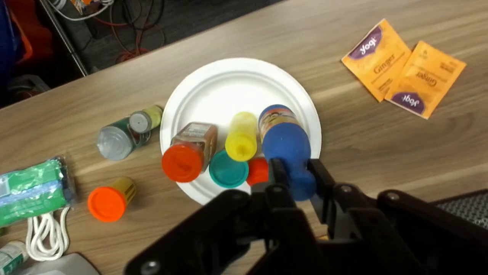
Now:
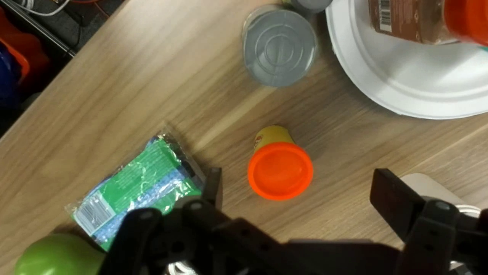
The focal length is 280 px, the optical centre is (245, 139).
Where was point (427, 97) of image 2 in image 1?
[207, 194]
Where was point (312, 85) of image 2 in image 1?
[153, 163]
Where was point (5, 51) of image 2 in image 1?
[18, 36]
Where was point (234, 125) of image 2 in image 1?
[105, 168]
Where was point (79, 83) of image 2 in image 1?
[26, 112]
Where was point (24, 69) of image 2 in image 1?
[27, 54]
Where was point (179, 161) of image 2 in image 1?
[61, 176]
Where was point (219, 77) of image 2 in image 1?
hidden
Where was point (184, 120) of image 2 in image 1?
[77, 154]
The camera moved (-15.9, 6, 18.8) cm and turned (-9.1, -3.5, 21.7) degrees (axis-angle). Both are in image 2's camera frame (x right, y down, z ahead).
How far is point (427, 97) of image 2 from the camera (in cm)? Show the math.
Same point in image 1: (207, 194)
Lens distortion: small
Corrected for the turn = (207, 194) rotated by (9.1, 3.5, -21.7) degrees = (239, 156)
Disparity in x = 239 - 427 = -188 px
Pixels from centre = 239 - 245 = -6 px
Depth = (focal length * move right - pixels from centre * move ahead) / disparity = (280 * (-15.9) - (-6) * 18.8) / (-188) = (-4452 - (-112.8)) / (-188) = -4339.2 / (-188) = 23.1 cm
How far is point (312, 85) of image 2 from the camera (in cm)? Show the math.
Same point in image 1: (153, 163)
Lens distortion: small
Corrected for the turn = (153, 163) rotated by (9.1, 3.5, -21.7) degrees = (179, 148)
Disparity in x = 179 - 312 = -133 px
Pixels from centre = 179 - 245 = -66 px
Depth = (focal length * move right - pixels from centre * move ahead) / disparity = (280 * (-15.9) - (-66) * 18.8) / (-133) = (-4452 - (-1240.8)) / (-133) = -3211.2 / (-133) = 24.1 cm
